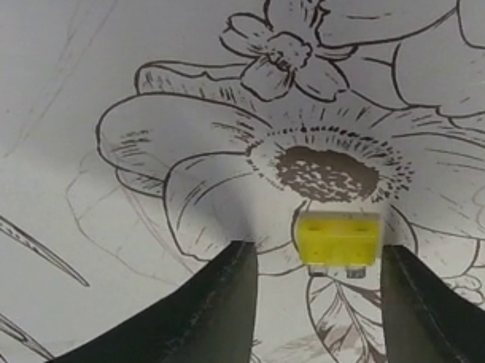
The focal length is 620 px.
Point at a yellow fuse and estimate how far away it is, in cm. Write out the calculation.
Pixel: (333, 241)
Edge pixels: (337, 266), (339, 213)
Size in pixels = sqrt((339 - 337)^2 + (266 - 213)^2) = 53 px
Real size: about 1.3 cm
Distance = focal length * real size / size in pixels = 620 * 1.3 / 53 = 15.2 cm
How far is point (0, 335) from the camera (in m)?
0.18
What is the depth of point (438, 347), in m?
0.08
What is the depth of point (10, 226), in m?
0.15
